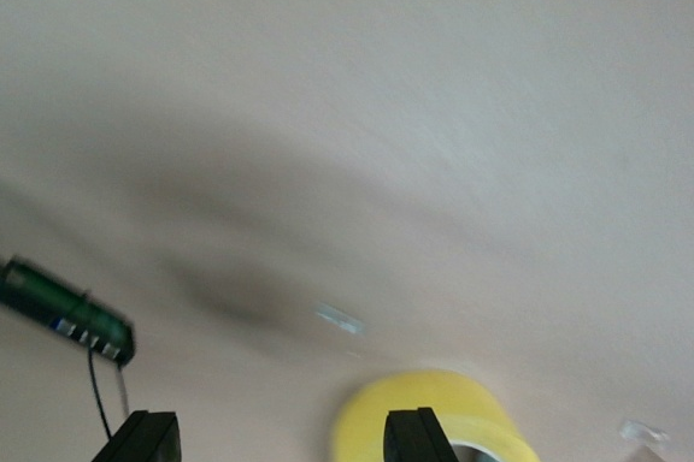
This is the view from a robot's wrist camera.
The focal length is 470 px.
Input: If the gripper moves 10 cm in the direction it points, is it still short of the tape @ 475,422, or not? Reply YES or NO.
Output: NO.
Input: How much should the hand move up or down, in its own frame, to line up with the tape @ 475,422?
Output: Down by 2.8 cm.
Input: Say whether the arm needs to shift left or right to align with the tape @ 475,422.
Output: Right.
